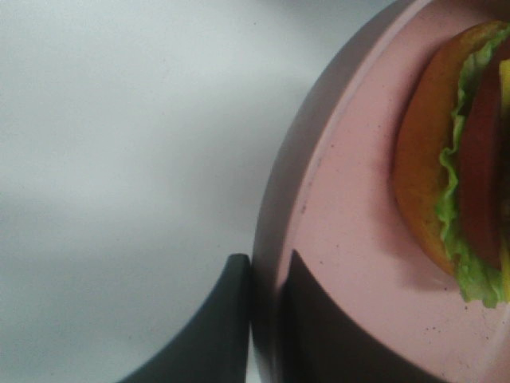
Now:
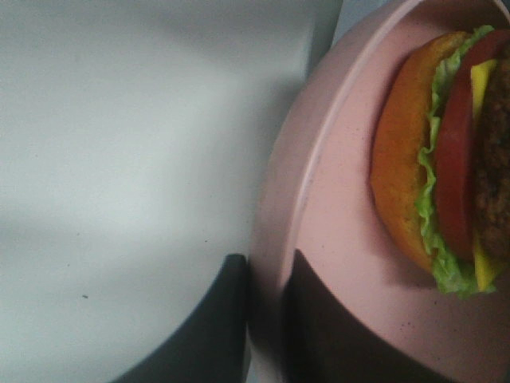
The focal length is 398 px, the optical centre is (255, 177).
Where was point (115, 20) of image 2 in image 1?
out of view
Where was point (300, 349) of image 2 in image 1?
on the gripper
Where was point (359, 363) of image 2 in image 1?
on the gripper
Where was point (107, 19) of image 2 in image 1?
out of view
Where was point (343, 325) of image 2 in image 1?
on the gripper
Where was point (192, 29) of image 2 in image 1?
out of view
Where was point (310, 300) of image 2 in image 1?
on the gripper
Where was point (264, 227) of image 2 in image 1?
moved
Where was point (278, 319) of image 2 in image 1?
on the gripper
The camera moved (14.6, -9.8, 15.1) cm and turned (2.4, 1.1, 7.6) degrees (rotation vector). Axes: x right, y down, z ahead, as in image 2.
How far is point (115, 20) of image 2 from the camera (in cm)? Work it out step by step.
Match in image 1: out of view, so can't triangulate
Depth ≈ 16.7 cm
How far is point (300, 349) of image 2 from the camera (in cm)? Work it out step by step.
Match in image 1: it moves with the camera, so can't triangulate
Depth ≈ 7.4 cm
